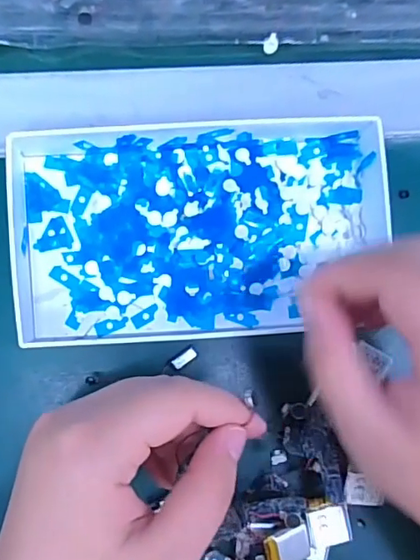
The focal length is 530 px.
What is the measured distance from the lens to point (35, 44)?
0.26 metres

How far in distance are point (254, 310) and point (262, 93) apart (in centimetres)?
11.2

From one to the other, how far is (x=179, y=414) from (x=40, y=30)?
0.637ft

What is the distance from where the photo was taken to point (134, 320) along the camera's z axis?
261 mm

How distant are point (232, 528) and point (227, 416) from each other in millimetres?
86

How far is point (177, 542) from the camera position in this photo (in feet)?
0.55

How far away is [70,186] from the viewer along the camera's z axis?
26.4 centimetres

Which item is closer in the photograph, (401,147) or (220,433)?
(220,433)

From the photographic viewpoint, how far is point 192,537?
0.17 meters

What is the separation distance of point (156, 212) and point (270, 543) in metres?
0.17

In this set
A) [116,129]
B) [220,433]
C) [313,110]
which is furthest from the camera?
[313,110]

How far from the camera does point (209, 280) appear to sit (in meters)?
0.27

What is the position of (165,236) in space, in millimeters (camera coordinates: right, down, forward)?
(-23, -21, 266)

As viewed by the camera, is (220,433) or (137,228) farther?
(137,228)

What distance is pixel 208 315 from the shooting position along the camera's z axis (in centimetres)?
26.6

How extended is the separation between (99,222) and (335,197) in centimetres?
11.9

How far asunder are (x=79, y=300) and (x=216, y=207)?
8.2 centimetres

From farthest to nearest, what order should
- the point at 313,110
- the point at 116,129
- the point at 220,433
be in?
the point at 313,110, the point at 116,129, the point at 220,433

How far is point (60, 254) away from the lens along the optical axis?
25.9 centimetres

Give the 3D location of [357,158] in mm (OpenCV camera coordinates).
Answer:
(73, -60, 279)

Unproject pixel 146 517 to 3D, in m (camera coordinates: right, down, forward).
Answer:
(-0.022, 0.081, 0.171)

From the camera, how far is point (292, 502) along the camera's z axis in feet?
0.80

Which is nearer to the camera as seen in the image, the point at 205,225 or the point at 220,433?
the point at 220,433
